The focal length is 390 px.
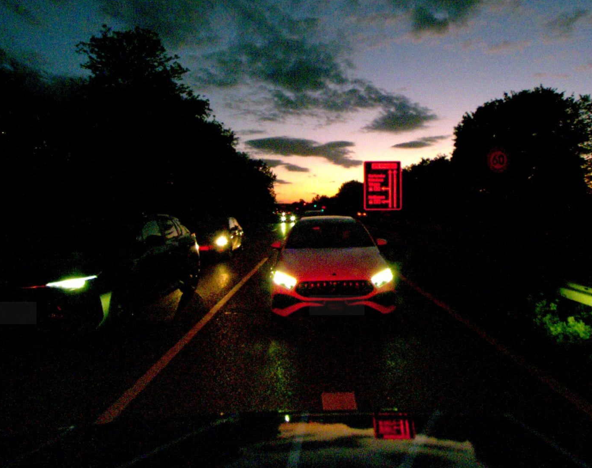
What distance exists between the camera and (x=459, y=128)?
128ft

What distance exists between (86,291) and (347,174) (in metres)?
22.9

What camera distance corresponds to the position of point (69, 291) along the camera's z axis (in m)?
4.42

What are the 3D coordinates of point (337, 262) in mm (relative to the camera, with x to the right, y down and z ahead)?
(619, 418, 5772)

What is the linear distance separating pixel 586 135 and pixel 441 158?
2601 cm

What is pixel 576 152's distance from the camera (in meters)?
27.0

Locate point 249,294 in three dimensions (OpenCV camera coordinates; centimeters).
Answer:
(-96, 124, 813)

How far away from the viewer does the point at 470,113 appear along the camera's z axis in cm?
3698

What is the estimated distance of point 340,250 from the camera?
6797 millimetres

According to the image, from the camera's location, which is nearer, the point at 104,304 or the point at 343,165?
the point at 104,304

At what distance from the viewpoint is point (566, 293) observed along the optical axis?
4437mm

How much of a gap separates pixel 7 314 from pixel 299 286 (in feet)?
10.6

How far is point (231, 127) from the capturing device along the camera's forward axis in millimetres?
61431

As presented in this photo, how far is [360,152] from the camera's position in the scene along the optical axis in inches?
1010

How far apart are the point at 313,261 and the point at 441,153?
55.5 metres

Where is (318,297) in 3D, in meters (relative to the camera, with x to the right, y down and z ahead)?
(0.30, 0.82, 5.13)

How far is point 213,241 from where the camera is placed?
43.5ft

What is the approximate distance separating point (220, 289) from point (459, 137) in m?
36.6

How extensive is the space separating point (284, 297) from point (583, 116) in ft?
107
